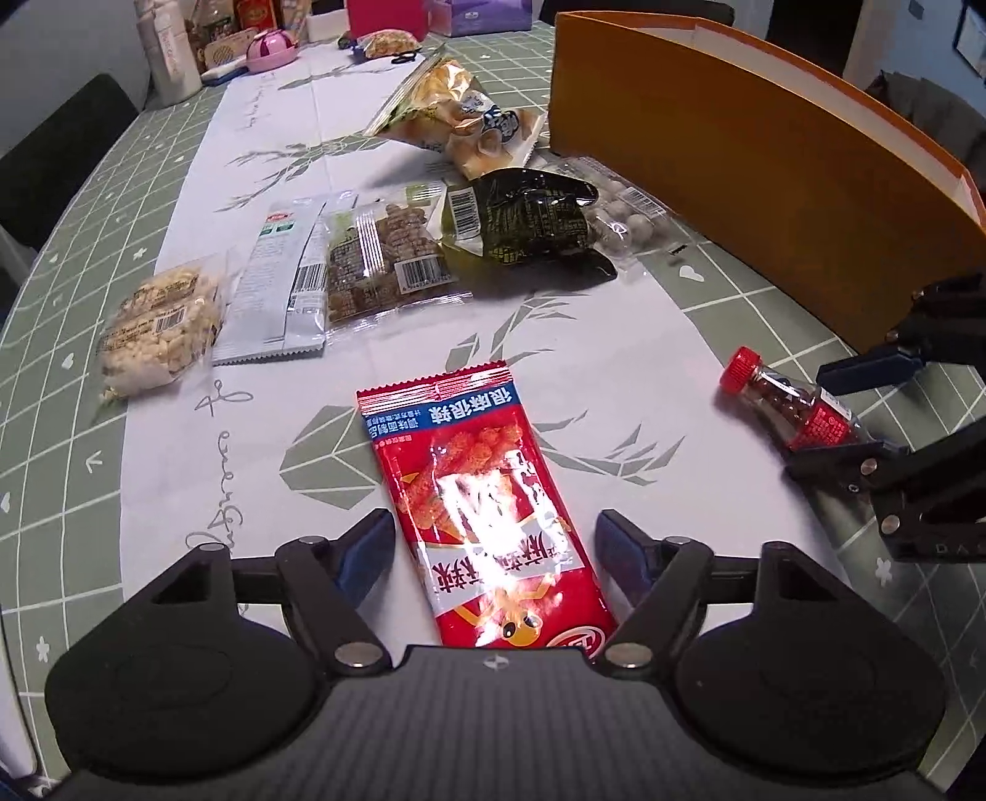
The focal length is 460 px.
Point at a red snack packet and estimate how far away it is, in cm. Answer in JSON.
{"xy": [505, 569], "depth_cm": 14.0}
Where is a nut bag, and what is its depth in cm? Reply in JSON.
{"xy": [439, 109], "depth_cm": 24.2}
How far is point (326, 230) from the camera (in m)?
0.232
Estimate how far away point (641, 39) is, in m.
0.189
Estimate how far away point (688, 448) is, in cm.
17.8
